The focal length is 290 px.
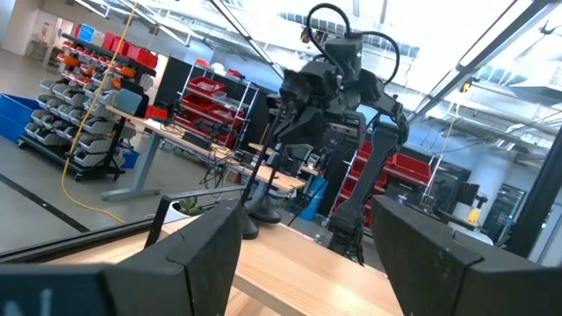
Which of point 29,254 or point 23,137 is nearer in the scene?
point 29,254

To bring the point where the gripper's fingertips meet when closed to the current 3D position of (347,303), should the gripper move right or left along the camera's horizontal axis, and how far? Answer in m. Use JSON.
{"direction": "right", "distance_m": 0.054}

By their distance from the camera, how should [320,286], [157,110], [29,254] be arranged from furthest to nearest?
[157,110] > [29,254] > [320,286]

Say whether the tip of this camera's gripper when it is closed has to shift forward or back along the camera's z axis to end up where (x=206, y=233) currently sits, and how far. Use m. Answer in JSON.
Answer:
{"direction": "back", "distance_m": 0.037}

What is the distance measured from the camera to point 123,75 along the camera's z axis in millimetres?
2583

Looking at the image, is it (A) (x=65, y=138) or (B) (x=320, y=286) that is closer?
(B) (x=320, y=286)

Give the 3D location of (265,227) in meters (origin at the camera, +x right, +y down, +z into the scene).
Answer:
(-0.025, 0.095, 0.402)

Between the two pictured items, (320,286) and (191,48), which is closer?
(320,286)

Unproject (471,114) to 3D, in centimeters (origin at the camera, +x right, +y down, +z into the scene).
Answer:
(271.3, -66.6, 405.5)

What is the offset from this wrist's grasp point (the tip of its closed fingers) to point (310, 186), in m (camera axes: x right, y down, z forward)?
(0.374, 0.346, 3.943)

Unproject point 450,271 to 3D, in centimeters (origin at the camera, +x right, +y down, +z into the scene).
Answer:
(3.8, 2.5, 6.4)

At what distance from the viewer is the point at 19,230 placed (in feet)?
5.571

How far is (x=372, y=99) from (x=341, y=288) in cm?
36.9

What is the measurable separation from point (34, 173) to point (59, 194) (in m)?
0.419

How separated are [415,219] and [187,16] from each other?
5.526 meters

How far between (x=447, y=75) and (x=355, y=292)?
3.612 metres

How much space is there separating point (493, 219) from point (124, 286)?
4.956 meters

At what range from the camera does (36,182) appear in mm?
2312

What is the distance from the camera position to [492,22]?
2.191 m

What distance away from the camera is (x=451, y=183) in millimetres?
4126

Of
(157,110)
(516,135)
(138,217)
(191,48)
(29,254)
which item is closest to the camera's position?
(29,254)

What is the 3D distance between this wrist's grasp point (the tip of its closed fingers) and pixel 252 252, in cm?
22.4

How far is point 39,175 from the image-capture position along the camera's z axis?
2.429 metres

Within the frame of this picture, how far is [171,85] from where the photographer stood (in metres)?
4.871

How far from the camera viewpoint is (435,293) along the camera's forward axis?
69 mm

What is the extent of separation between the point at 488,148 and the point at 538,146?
0.619 meters

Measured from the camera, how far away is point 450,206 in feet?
13.496
